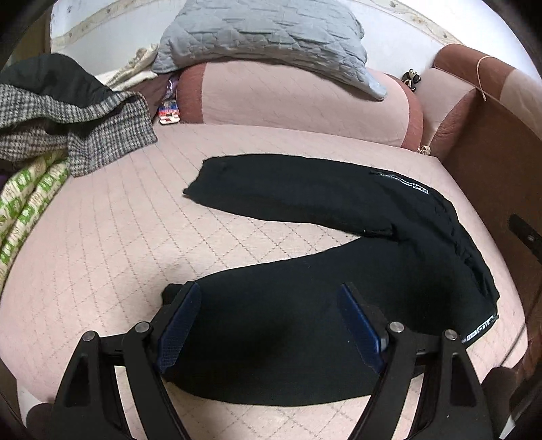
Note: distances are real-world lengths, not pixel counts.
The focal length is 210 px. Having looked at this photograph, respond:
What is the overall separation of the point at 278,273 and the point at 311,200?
0.130 meters

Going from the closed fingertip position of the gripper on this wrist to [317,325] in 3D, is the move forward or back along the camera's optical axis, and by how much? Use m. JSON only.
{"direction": "forward", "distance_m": 0.057}

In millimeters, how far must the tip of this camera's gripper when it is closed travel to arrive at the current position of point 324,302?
102

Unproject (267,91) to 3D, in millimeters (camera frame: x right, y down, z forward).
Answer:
(-5, -365, 476)

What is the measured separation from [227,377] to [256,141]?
0.447 meters

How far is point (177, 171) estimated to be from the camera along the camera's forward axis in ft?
1.154

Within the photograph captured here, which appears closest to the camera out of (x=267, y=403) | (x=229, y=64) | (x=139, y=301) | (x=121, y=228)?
(x=267, y=403)

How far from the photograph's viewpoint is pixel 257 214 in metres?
0.296

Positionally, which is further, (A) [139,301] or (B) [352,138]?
(B) [352,138]

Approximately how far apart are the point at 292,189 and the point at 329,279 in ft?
0.506

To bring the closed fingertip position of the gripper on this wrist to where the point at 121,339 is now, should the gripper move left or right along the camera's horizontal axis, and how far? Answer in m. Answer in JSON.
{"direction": "left", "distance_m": 0.061}

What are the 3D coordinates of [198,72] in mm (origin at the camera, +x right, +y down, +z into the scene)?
(-202, -443, 449)

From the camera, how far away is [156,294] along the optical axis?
8.08 inches

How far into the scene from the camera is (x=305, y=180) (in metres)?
0.337

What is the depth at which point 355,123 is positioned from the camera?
1.705ft

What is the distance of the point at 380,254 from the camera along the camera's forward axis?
0.836 ft

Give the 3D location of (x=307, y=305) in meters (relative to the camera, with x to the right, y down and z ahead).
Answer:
(0.038, 0.079, 0.201)

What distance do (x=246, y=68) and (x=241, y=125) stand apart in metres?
0.172

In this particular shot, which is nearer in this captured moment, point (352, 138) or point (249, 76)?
point (249, 76)

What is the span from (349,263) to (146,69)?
699 millimetres

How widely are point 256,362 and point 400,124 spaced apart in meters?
0.706

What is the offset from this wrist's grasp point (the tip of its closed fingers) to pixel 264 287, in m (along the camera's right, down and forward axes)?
(-0.005, 0.027, 0.082)

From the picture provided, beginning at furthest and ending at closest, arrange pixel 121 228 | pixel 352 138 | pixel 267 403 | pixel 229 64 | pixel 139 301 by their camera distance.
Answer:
1. pixel 352 138
2. pixel 229 64
3. pixel 121 228
4. pixel 139 301
5. pixel 267 403

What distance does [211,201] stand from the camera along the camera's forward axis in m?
0.301

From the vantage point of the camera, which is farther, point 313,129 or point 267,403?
point 313,129

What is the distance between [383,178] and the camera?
1.195 feet

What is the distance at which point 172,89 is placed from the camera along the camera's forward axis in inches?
18.94
